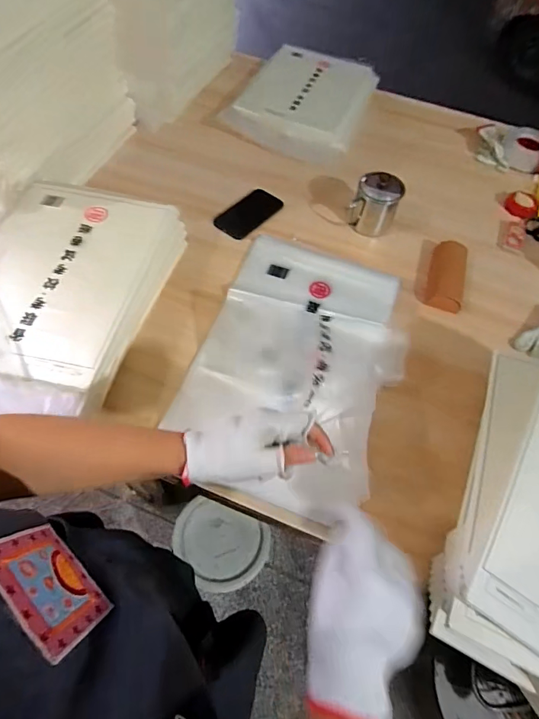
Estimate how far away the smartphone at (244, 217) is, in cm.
86.4
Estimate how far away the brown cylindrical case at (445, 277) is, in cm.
78.5
